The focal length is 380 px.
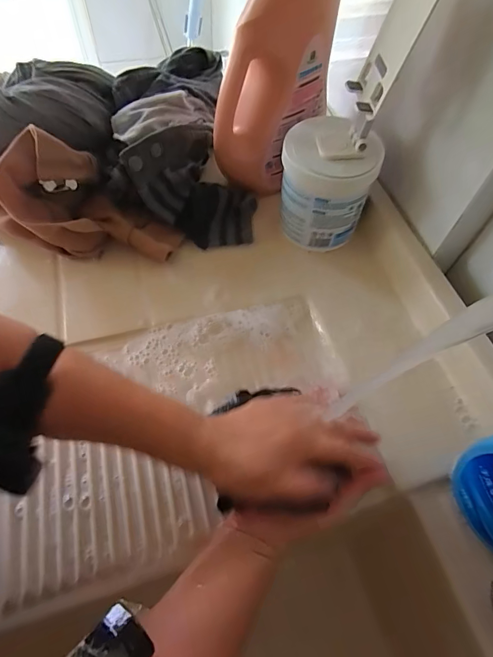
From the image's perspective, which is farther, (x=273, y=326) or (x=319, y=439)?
(x=273, y=326)

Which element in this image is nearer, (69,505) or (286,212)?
(69,505)

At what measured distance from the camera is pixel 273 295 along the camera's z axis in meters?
0.483

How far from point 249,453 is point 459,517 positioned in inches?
8.80

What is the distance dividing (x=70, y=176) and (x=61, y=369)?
0.271 metres

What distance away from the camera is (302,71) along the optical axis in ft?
1.425

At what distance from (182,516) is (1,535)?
0.156m

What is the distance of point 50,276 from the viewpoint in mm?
492

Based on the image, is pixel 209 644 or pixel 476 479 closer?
pixel 209 644

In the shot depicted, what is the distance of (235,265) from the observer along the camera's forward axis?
50.1 cm

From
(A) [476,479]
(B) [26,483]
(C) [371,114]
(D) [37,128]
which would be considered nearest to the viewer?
(B) [26,483]

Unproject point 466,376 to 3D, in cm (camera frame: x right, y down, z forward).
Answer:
(24.0, 5.2, 41.6)

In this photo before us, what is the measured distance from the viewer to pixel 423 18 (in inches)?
11.90

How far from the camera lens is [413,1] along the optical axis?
1.020 feet

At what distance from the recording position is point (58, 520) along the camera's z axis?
34.3 centimetres

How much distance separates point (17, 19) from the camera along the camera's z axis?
1.376m

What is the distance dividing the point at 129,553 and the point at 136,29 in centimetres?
186.8

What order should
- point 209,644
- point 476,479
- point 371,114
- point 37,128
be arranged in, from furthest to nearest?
point 37,128, point 371,114, point 476,479, point 209,644

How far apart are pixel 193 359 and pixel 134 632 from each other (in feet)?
0.844

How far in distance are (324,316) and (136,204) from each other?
0.291m

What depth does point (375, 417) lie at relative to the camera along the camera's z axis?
41.9 cm

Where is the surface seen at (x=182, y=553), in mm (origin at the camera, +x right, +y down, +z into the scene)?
(-56, 199, 337)

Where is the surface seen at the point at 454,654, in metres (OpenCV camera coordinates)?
(0.201, 0.315, 0.369)
